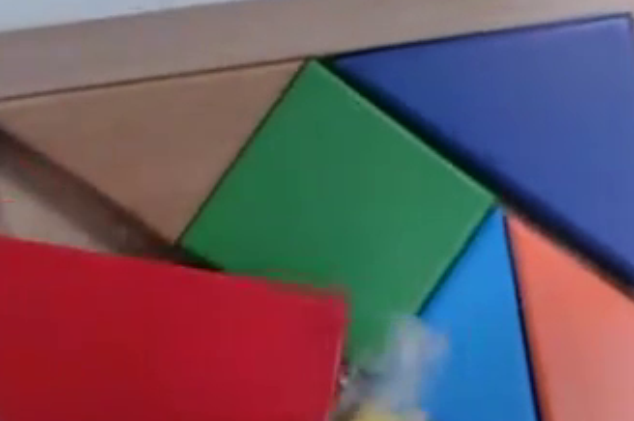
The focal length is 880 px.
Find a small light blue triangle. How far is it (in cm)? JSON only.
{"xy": [486, 358], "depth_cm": 12.8}
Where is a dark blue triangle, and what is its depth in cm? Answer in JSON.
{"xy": [534, 105], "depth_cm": 12.3}
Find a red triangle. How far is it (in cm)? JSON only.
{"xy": [109, 358], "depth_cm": 11.8}
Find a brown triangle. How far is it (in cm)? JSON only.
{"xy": [136, 138], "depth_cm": 12.0}
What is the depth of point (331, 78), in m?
0.121
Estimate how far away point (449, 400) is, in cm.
12.8
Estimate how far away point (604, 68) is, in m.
0.123
